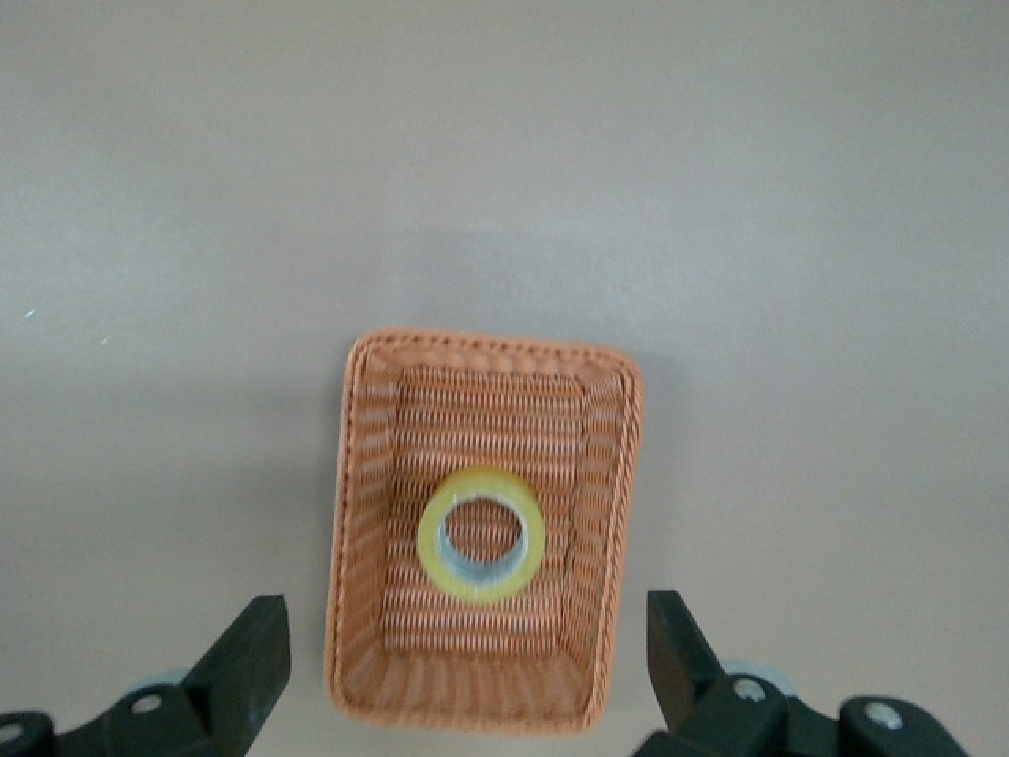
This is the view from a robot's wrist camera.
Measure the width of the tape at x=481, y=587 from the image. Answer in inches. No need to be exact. About 4 in, judging by the image.
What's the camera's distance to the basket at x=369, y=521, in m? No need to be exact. Its depth is about 0.53 m.
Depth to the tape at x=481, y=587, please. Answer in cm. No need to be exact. The tape at x=481, y=587 sits about 53 cm away.
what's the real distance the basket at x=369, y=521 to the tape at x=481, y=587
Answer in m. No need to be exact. They're about 0.11 m apart.
